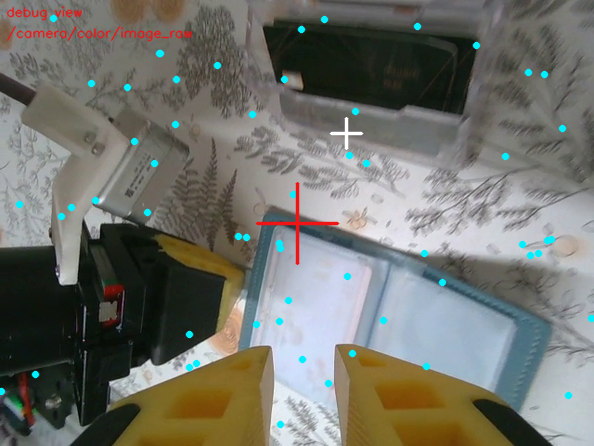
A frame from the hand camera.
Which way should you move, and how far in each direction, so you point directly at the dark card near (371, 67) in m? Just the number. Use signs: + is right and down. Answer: (0.030, -0.067)
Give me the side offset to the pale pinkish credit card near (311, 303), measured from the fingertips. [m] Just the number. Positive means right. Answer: 0.006
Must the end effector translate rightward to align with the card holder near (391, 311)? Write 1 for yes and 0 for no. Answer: 1
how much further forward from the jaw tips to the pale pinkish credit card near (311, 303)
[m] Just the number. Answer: 0.100
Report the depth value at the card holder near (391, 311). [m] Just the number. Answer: 0.192
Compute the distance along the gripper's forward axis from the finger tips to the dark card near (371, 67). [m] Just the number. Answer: 0.095
